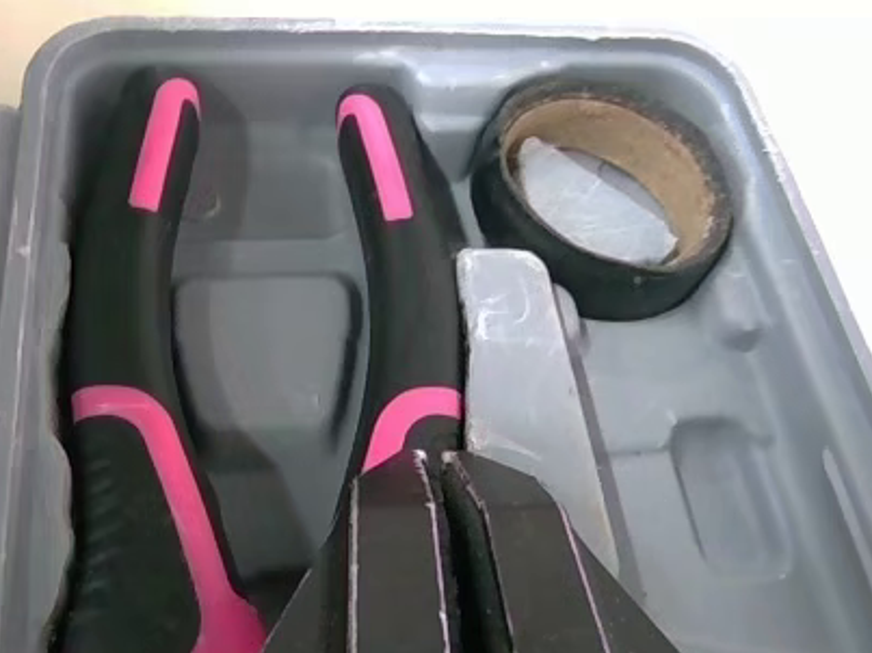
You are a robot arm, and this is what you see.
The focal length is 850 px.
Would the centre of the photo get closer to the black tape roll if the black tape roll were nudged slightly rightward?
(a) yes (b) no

(b)

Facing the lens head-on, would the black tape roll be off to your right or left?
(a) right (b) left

(b)

